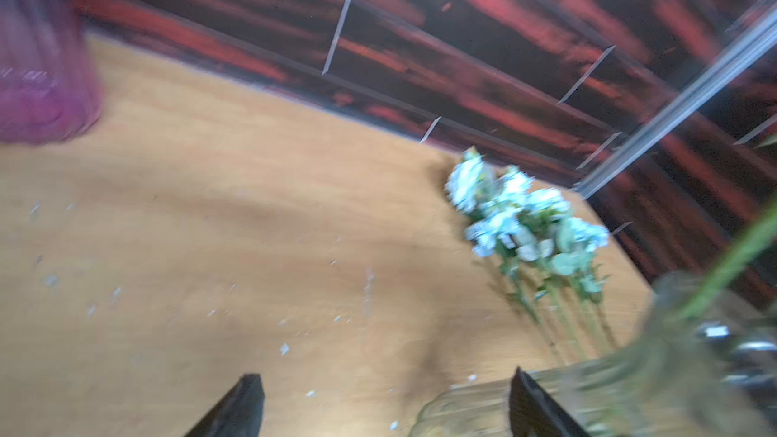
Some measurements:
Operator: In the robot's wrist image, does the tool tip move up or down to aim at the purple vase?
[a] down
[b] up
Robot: b
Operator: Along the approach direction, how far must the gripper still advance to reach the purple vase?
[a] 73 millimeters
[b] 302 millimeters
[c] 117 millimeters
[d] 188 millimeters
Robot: d
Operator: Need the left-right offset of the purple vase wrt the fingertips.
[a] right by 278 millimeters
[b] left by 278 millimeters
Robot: b
